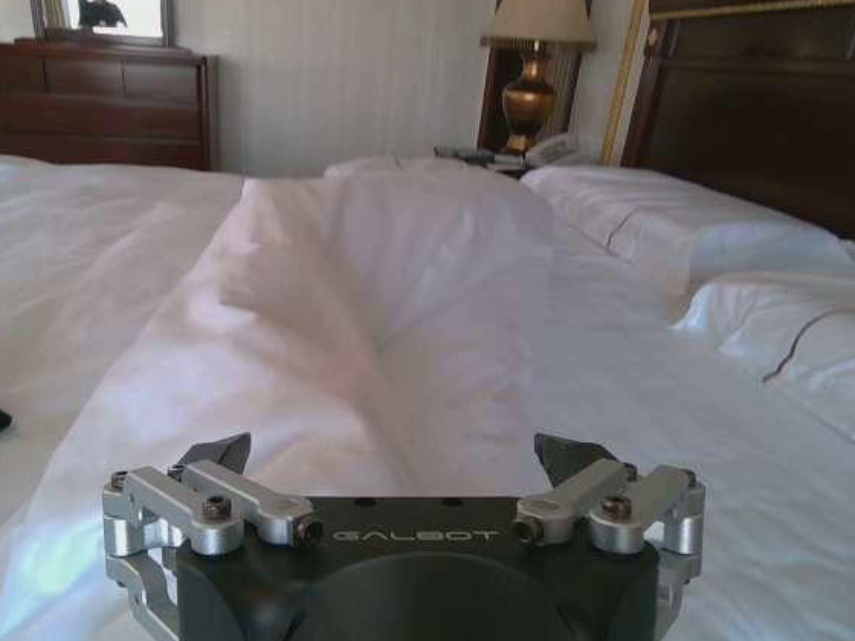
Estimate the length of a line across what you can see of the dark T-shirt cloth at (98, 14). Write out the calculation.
True size ~ 20.2 cm
Endpoints: (81, 14), (121, 14)
Apparent size = 121 - 81 = 40 px
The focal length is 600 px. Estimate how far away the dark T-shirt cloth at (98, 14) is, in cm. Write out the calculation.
Distance from the camera = focal length * true size / apparent size = 600 * 20.2 / 40 = 303.0 cm
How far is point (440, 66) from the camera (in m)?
3.419
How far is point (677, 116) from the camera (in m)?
1.704
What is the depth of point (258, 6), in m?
3.191
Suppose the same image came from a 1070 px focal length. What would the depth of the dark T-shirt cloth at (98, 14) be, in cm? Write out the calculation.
Distance from the camera = focal length * true size / apparent size = 1070 * 20.2 / 40 = 540.4 cm
